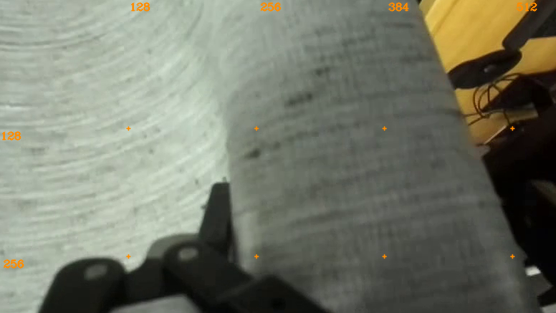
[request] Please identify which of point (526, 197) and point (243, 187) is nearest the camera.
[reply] Point (243, 187) is in front.
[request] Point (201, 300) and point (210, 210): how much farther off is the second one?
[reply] Around 38 mm deeper.
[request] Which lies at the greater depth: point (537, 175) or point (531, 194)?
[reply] I'd go with point (537, 175).
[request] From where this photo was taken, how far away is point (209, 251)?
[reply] Somewhere near 117 mm.
